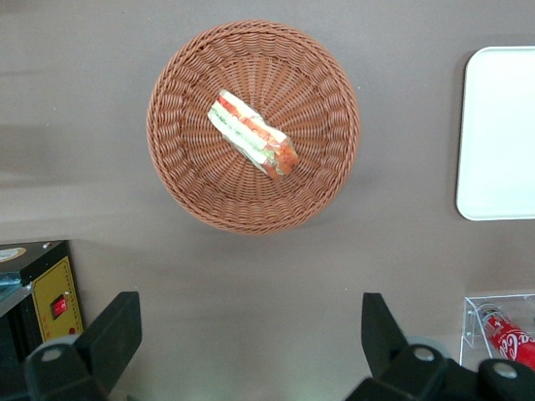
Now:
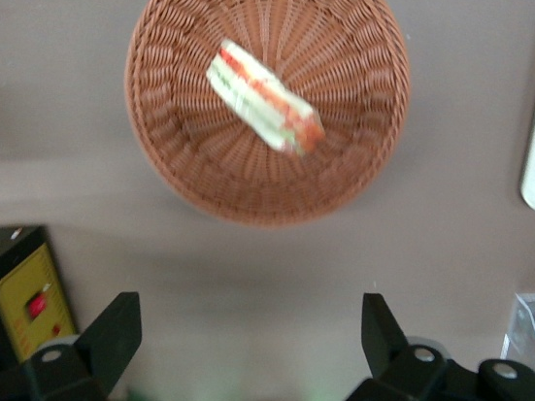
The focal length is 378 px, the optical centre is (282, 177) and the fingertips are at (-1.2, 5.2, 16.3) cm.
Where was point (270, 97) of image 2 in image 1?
[256, 128]
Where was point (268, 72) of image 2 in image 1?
[254, 111]
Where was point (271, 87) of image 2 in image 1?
[256, 122]
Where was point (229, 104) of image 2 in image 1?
[225, 135]
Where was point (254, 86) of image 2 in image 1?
[244, 121]
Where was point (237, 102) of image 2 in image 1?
[231, 133]
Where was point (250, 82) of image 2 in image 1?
[240, 118]
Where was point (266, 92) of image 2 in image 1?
[253, 125]
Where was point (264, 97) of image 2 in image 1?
[251, 128]
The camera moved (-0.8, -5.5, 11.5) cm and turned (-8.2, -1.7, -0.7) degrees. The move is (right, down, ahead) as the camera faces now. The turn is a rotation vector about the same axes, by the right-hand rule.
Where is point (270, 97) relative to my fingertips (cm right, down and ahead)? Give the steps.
In image 1: (256, 128)
Lens distortion: small
Corrected for the turn = (256, 128) rotated by (8.2, 1.7, 0.7) degrees = (268, 71)
Shift in y = 71 - 97 = -26 px
Pixels from centre = 71 - 177 = -106 px
Depth = (focal length * move down - pixels from centre * move ahead) / shift = (378 * (-5.5) - (-106) * 11.5) / (-26) = (-2079 - (-1219)) / (-26) = -860 / (-26) = 33.1 cm
Right of the camera = (x - centre x) * depth / focal length = (270 - 282) * 33.1 / 378 = -1.1 cm
Down from the camera = (y - centre y) * depth / focal length = (97 - 177) * 33.1 / 378 = -7.0 cm
Offset = (right, down, depth) - fingertips = (-1.1, -7.0, 33.1) - (-1.2, 5.2, 16.3) = (0.1, -12.2, 16.8) cm
Between the fingers? no
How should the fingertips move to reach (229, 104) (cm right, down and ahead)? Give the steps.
In image 1: (225, 135)
Lens distortion: small
Corrected for the turn = (225, 135) rotated by (8.2, 1.7, 0.7) degrees = (236, 79)
Shift in y = 79 - 104 = -25 px
Pixels from centre = 79 - 177 = -98 px
Depth = (focal length * move down - pixels from centre * move ahead) / shift = (378 * (-5.5) - (-98) * 11.5) / (-25) = (-2079 - (-1127)) / (-25) = -952 / (-25) = 38.1 cm
Right of the camera = (x - centre x) * depth / focal length = (229 - 282) * 38.1 / 378 = -5.3 cm
Down from the camera = (y - centre y) * depth / focal length = (104 - 177) * 38.1 / 378 = -7.4 cm
Offset = (right, down, depth) - fingertips = (-5.3, -7.4, 38.1) - (-1.2, 5.2, 16.3) = (-4.1, -12.6, 21.8) cm
Between the fingers? no
